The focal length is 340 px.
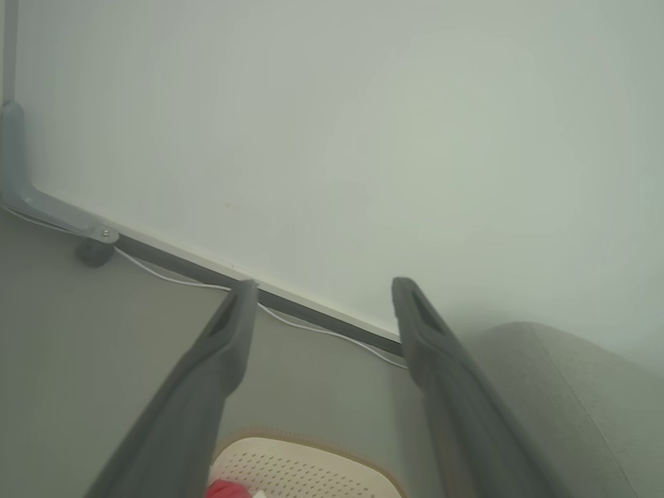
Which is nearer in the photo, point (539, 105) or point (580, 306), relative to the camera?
point (539, 105)

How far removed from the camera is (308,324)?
83.6cm

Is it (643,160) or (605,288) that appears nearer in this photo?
(643,160)

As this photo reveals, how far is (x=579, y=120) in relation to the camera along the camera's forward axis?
0.571 m

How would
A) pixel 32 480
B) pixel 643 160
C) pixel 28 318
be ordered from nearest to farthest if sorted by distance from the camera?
pixel 32 480, pixel 28 318, pixel 643 160

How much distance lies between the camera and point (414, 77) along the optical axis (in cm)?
54.2

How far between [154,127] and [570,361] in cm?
83.7

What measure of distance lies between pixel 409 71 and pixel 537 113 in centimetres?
23.3

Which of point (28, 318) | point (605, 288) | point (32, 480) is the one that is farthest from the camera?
point (605, 288)

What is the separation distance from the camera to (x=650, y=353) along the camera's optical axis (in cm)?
91.3

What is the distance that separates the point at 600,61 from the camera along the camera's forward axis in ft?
1.706

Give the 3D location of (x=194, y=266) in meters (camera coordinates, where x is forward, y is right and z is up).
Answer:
(0.752, -0.308, -0.040)

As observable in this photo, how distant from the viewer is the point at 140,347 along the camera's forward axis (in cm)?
58.0

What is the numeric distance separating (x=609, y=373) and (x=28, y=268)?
1065 mm

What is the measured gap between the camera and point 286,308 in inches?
32.11

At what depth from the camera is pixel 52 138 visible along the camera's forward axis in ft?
1.962

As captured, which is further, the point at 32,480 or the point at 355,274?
the point at 355,274

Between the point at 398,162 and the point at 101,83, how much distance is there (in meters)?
0.517

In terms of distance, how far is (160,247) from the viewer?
2.352 ft

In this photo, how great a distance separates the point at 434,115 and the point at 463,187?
150mm

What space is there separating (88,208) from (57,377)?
34.9 cm

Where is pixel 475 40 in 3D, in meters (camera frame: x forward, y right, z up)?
(0.511, 0.216, 0.315)

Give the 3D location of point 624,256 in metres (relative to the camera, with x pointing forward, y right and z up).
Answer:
(0.729, 0.652, -0.017)
